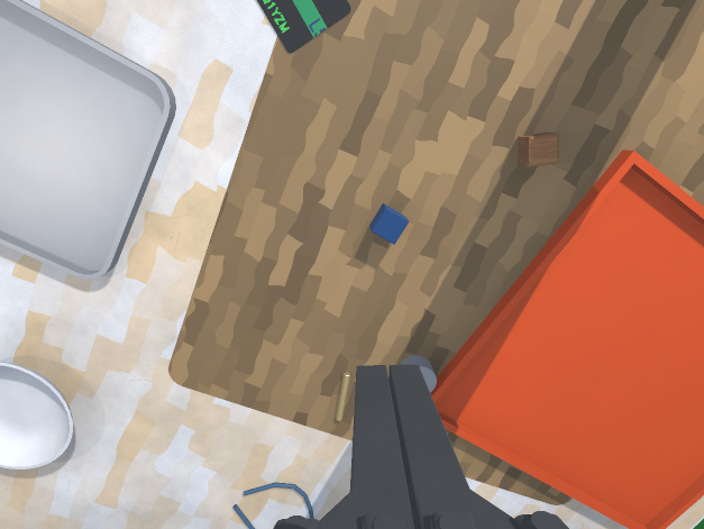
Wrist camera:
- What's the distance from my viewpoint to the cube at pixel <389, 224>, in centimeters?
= 31.1
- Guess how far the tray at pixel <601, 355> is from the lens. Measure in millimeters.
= 378
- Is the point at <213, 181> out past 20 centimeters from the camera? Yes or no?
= Yes
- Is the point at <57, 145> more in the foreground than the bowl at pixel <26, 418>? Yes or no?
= Yes
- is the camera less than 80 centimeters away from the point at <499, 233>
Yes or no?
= Yes
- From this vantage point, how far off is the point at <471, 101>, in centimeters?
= 30.6
